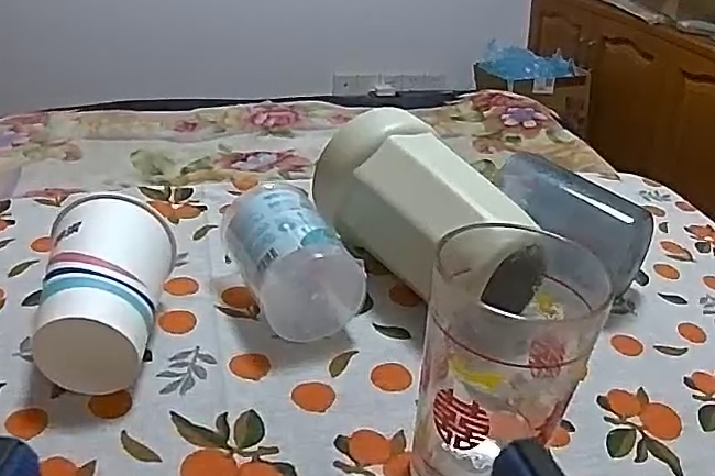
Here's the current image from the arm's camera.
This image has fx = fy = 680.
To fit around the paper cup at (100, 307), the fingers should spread 5.6cm.
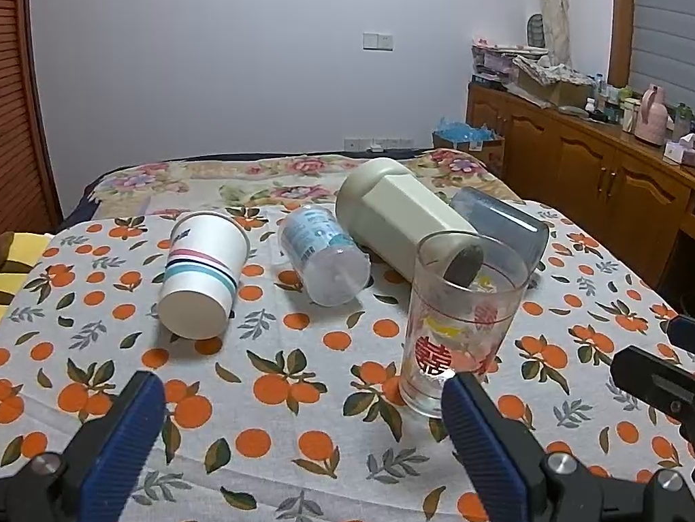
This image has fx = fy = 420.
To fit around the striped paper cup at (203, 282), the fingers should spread 5.8cm.
